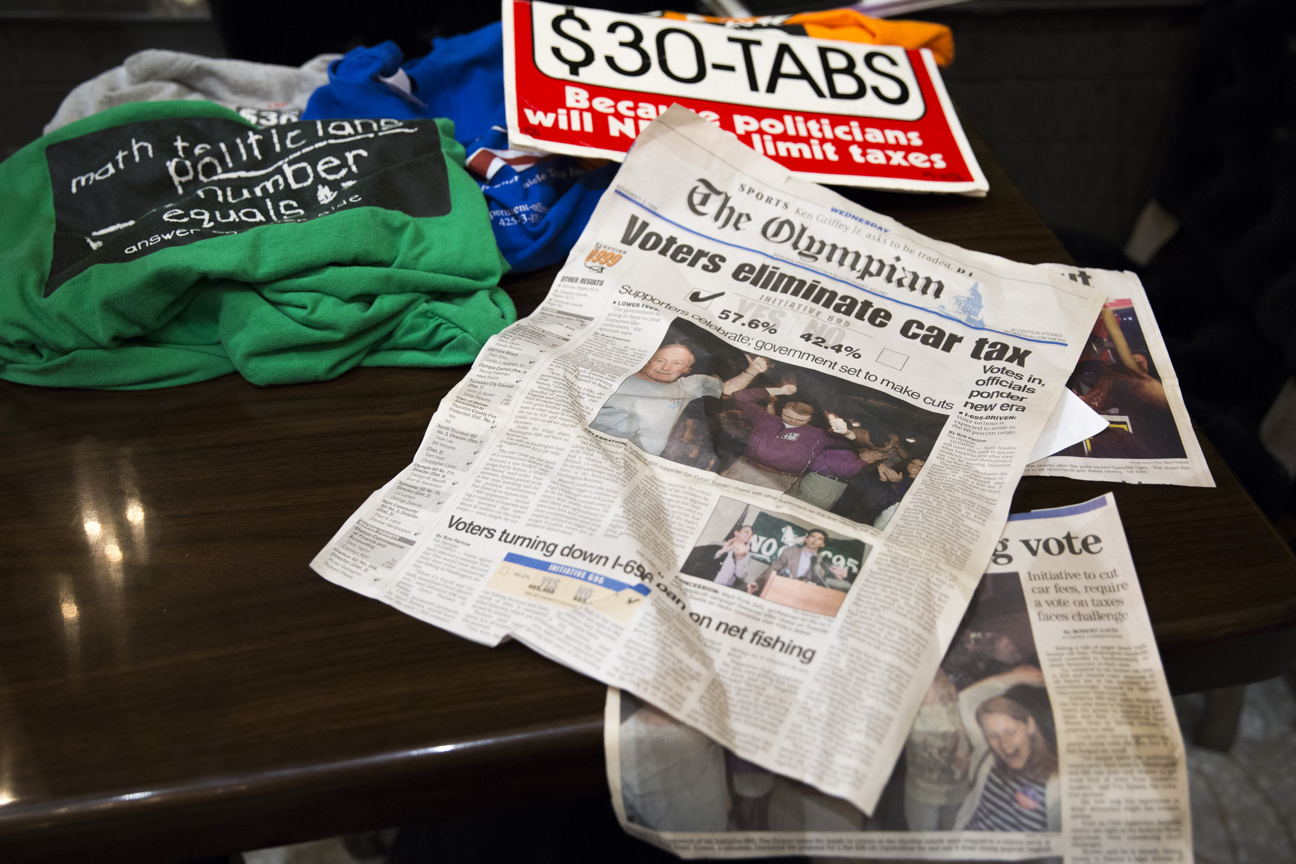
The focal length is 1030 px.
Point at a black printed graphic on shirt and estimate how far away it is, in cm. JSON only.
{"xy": [228, 180], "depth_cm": 74.7}
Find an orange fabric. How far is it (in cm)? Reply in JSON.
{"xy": [855, 28], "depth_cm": 97.0}
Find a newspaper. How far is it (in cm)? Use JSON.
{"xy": [732, 456], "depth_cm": 65.0}
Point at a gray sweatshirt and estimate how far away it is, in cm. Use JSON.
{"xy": [198, 84], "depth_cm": 94.6}
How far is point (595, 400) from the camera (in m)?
0.683
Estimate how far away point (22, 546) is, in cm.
60.9
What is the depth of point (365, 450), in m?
0.664
